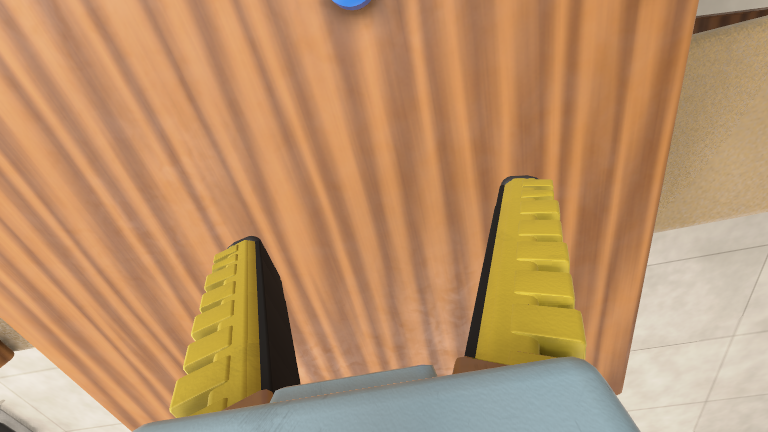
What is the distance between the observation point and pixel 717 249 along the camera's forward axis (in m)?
1.356

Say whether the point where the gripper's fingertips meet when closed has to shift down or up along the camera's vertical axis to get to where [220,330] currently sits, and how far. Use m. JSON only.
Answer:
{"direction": "down", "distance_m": 0.024}

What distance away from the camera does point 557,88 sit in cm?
35.2

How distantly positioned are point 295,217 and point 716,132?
85.5 cm

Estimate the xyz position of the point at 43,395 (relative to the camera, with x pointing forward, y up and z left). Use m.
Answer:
(1.921, -1.137, 2.156)

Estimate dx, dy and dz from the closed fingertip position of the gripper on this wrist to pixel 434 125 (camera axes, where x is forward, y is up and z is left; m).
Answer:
(0.232, 0.120, -0.063)

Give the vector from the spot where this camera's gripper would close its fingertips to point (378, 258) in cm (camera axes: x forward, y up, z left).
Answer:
(32.7, -5.7, 0.7)

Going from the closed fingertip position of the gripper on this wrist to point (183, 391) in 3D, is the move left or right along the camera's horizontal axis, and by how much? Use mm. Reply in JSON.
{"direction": "left", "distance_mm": 45}

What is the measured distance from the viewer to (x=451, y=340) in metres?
0.551

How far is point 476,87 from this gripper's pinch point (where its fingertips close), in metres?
0.285

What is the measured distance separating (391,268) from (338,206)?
13.2 centimetres

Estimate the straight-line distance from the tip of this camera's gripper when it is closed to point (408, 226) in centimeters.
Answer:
30.2

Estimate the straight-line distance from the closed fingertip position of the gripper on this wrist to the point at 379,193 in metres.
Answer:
0.279

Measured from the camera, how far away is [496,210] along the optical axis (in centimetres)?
10.9

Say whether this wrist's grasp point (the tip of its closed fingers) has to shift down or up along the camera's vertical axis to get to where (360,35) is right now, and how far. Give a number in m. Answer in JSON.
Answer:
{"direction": "up", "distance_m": 0.204}

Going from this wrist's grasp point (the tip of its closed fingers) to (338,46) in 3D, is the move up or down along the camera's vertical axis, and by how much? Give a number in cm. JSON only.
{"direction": "up", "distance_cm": 19.5}

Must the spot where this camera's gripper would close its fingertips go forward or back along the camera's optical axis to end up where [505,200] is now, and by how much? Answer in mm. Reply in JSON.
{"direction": "back", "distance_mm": 29}

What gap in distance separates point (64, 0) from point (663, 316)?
89.50 inches

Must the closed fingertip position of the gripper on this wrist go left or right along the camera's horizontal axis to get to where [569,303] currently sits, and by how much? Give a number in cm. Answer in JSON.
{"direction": "right", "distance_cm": 4.2}

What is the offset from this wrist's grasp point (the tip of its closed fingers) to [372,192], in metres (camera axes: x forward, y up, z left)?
(0.275, 0.041, 0.015)
